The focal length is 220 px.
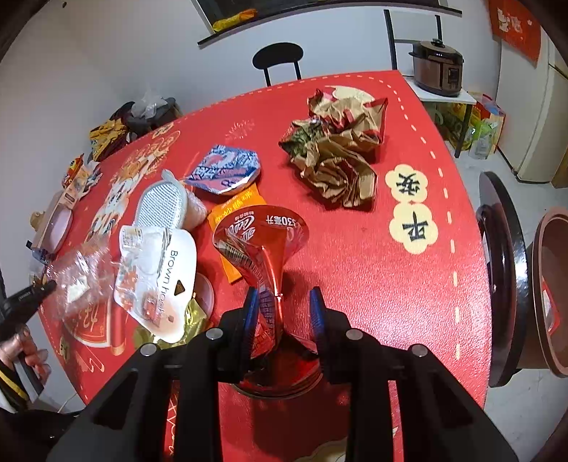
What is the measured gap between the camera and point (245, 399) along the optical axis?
15.5 cm

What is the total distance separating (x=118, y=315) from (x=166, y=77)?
144.2 centimetres

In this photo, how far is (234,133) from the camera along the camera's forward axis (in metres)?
0.392

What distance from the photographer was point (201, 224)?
0.284 metres

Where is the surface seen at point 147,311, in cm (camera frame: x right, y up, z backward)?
(-14.1, -8.2, -18.6)

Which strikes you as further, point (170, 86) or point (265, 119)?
point (170, 86)

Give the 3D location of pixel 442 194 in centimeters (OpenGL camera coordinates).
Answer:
(17.3, 4.1, -19.5)

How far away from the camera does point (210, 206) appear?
299mm

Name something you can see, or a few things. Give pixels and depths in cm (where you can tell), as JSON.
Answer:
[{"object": "rice cooker", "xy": [438, 68]}, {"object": "blue-and-white foil lid", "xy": [226, 168], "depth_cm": 29.8}, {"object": "orange packet", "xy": [230, 208]}, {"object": "white hook package", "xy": [164, 280], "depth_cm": 18.9}, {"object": "brown tub", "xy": [557, 291]}, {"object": "black round stool", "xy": [500, 284]}]

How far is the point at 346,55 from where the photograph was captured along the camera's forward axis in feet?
3.090

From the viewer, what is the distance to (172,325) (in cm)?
17.3

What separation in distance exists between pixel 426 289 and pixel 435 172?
0.141 meters

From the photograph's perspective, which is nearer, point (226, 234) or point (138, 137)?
point (226, 234)

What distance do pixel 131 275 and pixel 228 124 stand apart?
0.357 meters

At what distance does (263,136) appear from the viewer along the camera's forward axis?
0.351m

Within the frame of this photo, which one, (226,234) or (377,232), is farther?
(377,232)

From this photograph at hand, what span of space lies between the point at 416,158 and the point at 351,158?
0.349ft

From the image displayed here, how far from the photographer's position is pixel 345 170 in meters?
0.199
